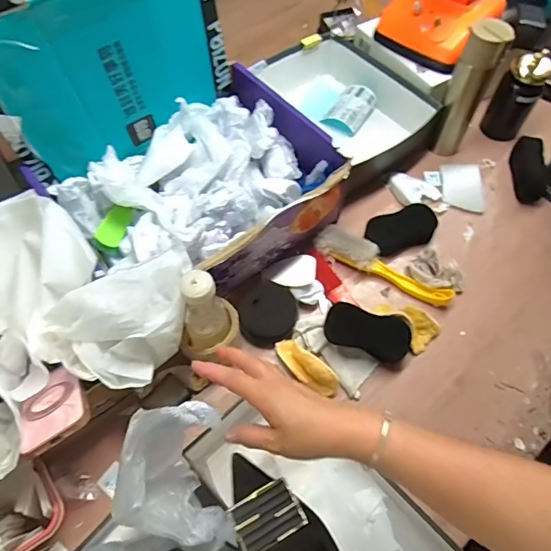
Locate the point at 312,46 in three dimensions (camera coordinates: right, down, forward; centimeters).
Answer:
(7.4, -46.3, 90.3)

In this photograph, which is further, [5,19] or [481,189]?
[481,189]

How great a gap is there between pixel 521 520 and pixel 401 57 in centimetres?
78.1

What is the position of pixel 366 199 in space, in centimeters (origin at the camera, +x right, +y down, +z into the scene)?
(16.9, -14.1, 83.5)

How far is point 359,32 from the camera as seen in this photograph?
894mm

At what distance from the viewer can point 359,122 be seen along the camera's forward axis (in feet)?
2.898

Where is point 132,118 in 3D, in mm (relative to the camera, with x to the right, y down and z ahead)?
(-224, -246, 701)

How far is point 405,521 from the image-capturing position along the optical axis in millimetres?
523

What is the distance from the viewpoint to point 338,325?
2.163ft

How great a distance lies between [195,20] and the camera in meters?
0.654

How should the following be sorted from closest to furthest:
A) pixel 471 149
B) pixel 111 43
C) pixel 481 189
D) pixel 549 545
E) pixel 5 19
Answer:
pixel 549 545 → pixel 5 19 → pixel 111 43 → pixel 481 189 → pixel 471 149

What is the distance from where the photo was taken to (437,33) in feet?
2.587

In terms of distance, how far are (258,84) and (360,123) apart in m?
0.240

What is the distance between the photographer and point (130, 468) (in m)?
0.444

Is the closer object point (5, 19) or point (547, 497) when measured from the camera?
point (547, 497)

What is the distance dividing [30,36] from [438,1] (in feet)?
2.151

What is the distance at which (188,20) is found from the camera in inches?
25.48

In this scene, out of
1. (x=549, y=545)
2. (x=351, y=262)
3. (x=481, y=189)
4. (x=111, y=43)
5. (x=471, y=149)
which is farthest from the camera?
(x=471, y=149)

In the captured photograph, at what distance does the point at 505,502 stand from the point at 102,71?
26.34 inches

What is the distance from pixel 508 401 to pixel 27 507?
625 mm

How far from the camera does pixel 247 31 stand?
1055 mm

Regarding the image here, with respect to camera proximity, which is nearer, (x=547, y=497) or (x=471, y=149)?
(x=547, y=497)

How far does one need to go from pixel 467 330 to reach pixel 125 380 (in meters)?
0.503
